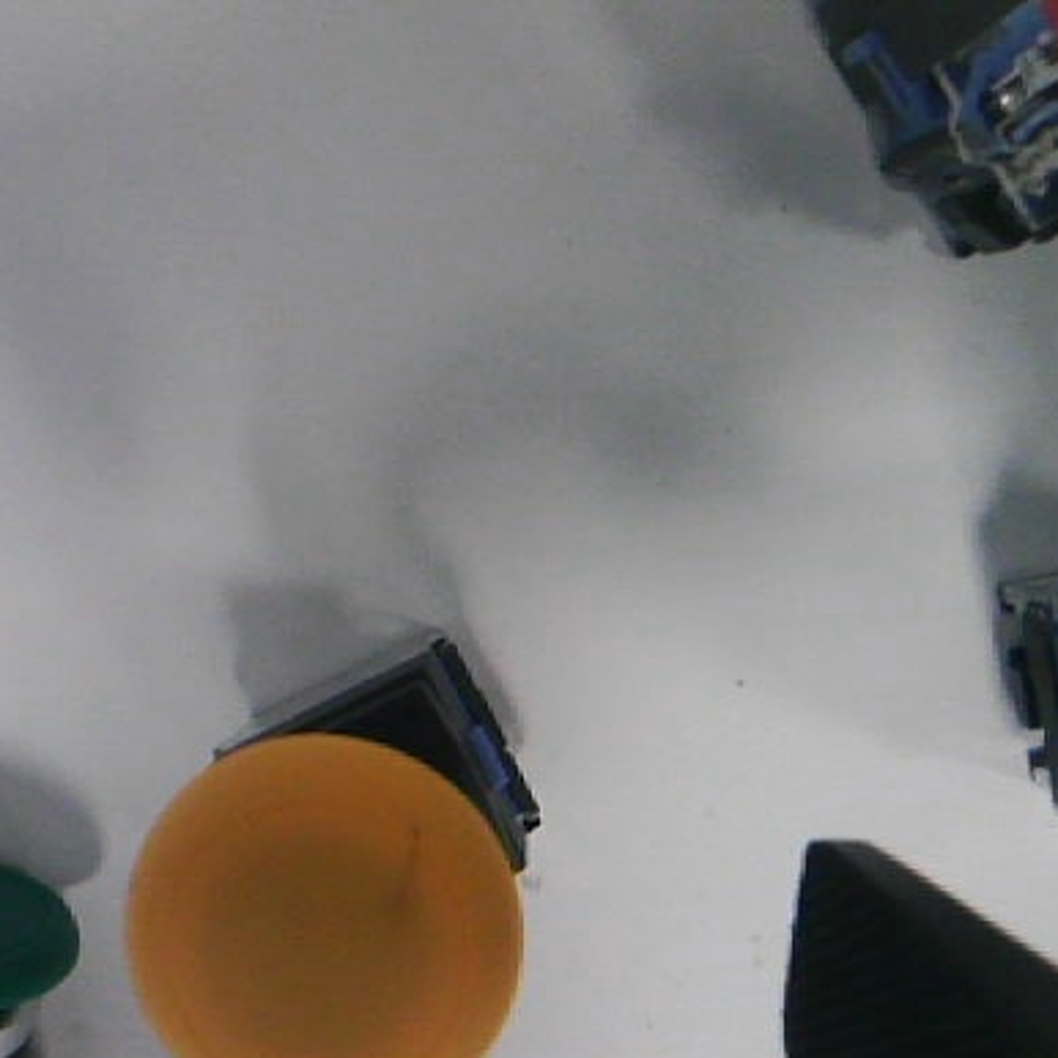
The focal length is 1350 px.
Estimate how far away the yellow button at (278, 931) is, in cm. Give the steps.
Physical size ≈ 3.8 cm
Endpoints: (127, 931), (519, 931)
Size in pixels = 519 − 127 = 392 px
Depth = focal length × physical size / size in pixels = 1350 × 3.8 / 392 = 13.1 cm
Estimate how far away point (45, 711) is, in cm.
21.2
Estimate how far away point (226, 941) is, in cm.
13.1
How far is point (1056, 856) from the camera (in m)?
0.20
